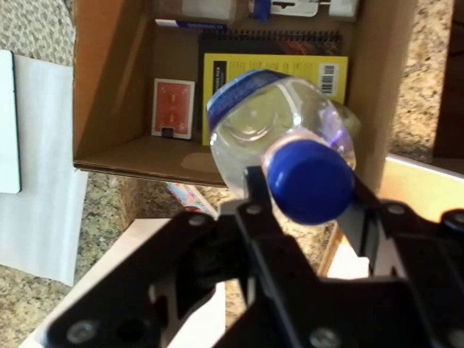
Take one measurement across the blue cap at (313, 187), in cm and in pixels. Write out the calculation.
True size ≈ 3.6 cm
Edge pixels: (281, 145), (336, 217)
Apparent size = √((336 − 281)² + (217 − 145)²) = 91 px
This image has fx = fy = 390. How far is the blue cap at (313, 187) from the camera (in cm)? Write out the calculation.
Distance = focal length × true size ÷ apparent size = 390 × 3.6 ÷ 91 = 15.4 cm
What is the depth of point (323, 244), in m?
0.662
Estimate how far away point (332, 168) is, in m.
0.149
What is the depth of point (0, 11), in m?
0.524
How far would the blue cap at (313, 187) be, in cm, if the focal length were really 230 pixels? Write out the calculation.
Distance = focal length × true size ÷ apparent size = 230 × 3.6 ÷ 91 = 9.1 cm
